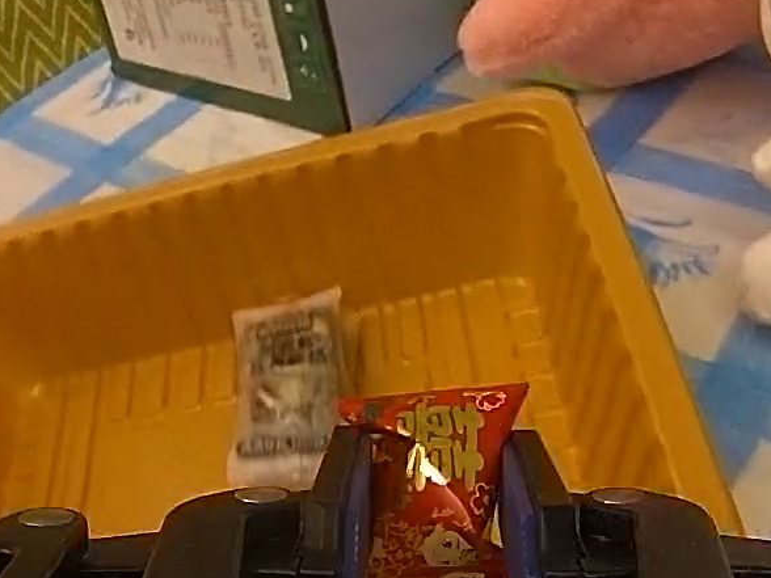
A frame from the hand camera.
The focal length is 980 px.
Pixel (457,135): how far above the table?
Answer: 6.9 centimetres
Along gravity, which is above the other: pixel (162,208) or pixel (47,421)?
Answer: pixel (162,208)
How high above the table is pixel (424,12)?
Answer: 3.9 centimetres
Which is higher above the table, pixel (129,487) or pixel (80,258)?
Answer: pixel (80,258)
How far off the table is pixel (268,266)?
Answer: 3.2 centimetres
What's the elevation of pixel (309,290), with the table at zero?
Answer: 1.8 centimetres
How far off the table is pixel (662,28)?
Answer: 4.9 centimetres
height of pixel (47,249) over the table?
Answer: 5.7 centimetres
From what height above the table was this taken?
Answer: 26.2 centimetres
